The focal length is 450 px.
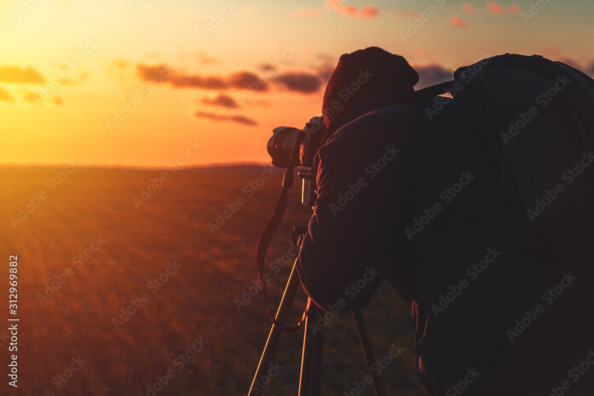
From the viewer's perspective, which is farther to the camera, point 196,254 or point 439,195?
point 196,254

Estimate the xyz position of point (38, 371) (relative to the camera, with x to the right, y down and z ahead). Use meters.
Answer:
(-2.67, 1.80, 4.65)

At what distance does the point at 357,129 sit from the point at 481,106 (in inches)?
17.1

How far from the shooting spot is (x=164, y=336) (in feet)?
18.6

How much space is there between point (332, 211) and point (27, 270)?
817cm

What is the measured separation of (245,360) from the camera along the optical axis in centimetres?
512

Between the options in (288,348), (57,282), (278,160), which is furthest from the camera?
(57,282)

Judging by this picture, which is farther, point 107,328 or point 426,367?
point 107,328

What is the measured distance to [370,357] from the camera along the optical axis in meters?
2.80

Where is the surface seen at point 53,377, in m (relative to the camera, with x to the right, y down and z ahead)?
(-2.48, 1.83, 4.59)

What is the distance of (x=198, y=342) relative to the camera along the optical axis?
554 centimetres

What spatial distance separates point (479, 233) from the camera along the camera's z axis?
4.96 feet

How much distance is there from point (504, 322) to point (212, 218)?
15.5m

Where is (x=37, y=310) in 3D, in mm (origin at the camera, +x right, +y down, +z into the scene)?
(-3535, 1539, 6145)

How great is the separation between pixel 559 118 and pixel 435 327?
799mm

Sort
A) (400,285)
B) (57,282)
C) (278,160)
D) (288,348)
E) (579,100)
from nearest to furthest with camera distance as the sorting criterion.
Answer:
(579,100), (400,285), (278,160), (288,348), (57,282)

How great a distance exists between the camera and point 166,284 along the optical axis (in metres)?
7.63

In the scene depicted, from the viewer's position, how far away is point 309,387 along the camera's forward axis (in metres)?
2.62

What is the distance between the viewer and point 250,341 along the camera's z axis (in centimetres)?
566

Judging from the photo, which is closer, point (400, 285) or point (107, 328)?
point (400, 285)

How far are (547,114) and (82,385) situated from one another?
4776 millimetres

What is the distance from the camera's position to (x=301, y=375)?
2574mm

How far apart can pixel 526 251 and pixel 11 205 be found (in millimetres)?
19838
